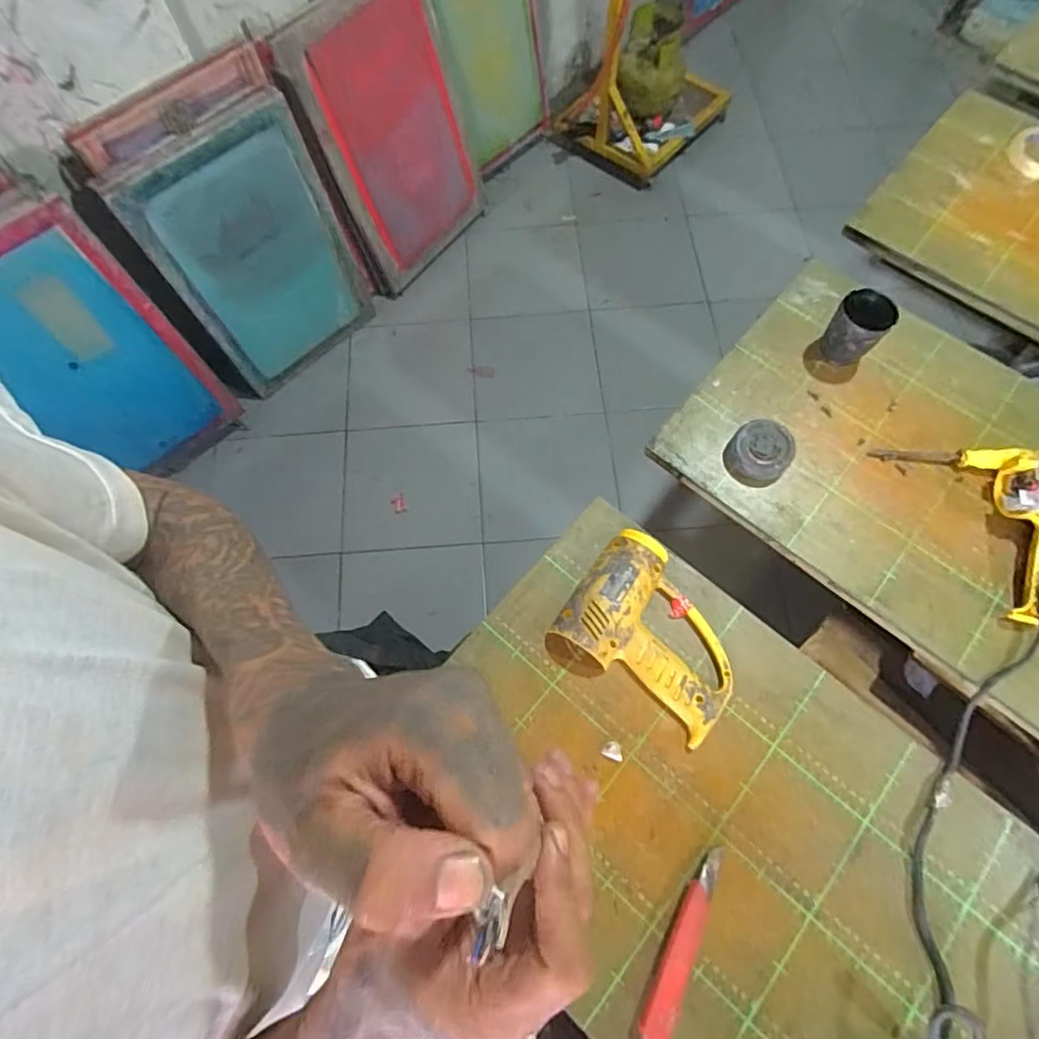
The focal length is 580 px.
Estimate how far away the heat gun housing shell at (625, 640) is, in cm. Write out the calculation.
Opposite edges: (573, 590), (731, 696)
True span: about 19.9 cm
Span in the image = sqrt((731 - 573)^2 + (696 - 590)^2) = 190 px
Distance from the camera = focal length * true span / span in the image = 580 * 19.9 / 190 = 60.7 cm
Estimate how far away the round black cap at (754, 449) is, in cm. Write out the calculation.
Opposite edges: (722, 453), (795, 453)
True span: about 8.7 cm
Span in the image = 795 - 722 = 73 px
Distance from the camera = focal length * true span / span in the image = 580 * 8.7 / 73 = 69.1 cm
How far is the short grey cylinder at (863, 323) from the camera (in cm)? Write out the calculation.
Opposite edges: (822, 359), (886, 296)
True span: about 11.2 cm
Span in the image = sqrt((886 - 822)^2 + (359 - 296)^2) = 90 px
Distance from the camera = focal length * true span / span in the image = 580 * 11.2 / 90 = 72.2 cm
